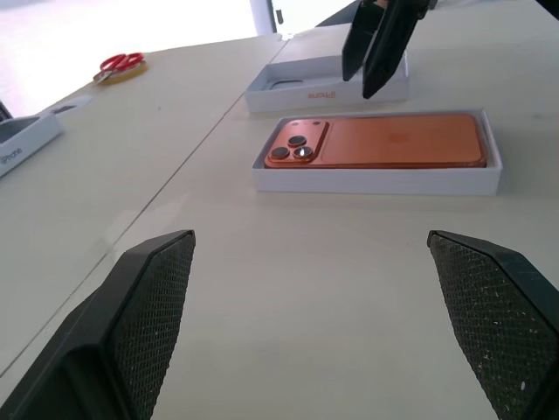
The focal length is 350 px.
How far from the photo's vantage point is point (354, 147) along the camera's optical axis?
268mm

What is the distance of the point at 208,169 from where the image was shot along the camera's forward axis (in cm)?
33.0

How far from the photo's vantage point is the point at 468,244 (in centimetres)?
8.3

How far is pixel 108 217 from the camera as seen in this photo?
30.3 centimetres

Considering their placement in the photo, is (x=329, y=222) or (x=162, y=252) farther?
(x=329, y=222)

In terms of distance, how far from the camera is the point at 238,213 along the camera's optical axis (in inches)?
10.58

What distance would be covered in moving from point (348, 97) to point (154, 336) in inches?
13.73

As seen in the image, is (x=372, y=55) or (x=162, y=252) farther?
(x=372, y=55)

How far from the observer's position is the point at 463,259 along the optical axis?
0.084 meters

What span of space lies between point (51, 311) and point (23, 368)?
0.040 m

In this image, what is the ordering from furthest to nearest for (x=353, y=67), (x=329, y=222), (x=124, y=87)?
(x=124, y=87) > (x=353, y=67) > (x=329, y=222)

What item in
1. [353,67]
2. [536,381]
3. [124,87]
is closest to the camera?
[536,381]

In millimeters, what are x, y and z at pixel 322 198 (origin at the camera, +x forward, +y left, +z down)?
(261, -32, -10)

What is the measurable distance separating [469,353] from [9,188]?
1.609 ft

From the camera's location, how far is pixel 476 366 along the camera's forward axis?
0.079 m

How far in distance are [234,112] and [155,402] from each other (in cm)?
39.1

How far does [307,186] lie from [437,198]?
0.304 ft

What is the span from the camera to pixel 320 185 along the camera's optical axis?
263 millimetres

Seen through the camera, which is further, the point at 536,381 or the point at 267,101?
the point at 267,101

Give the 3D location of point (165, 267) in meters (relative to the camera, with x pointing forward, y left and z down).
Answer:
(0.080, 0.027, 0.013)

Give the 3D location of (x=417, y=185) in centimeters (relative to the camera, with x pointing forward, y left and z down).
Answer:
(23.7, -9.4, -1.7)

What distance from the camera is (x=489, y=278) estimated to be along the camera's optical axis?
0.243 ft

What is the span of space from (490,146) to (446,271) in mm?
195
